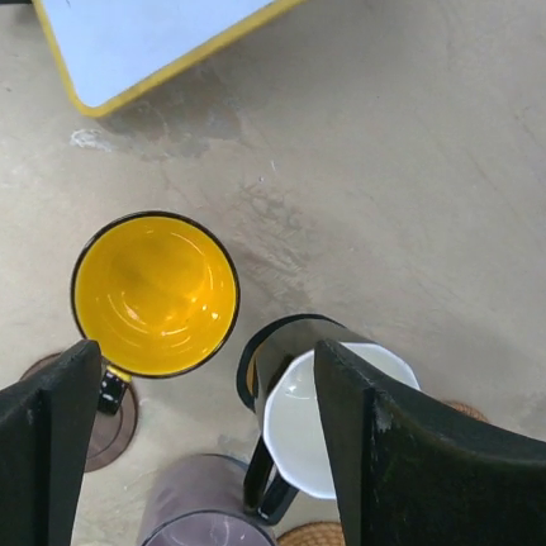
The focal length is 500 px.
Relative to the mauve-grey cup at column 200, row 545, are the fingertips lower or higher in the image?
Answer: In the image, the fingertips appear higher than the mauve-grey cup at column 200, row 545.
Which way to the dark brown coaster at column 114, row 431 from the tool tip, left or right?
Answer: It's left for the dark brown coaster at column 114, row 431.
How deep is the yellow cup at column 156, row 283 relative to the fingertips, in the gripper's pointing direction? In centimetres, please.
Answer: Around 14.1 cm forward.
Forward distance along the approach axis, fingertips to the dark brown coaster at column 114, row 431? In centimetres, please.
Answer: Around 6.7 cm forward.
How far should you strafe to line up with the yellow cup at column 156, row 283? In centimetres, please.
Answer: It comes to 3.6 cm left.
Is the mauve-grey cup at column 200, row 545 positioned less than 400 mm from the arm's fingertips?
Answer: yes
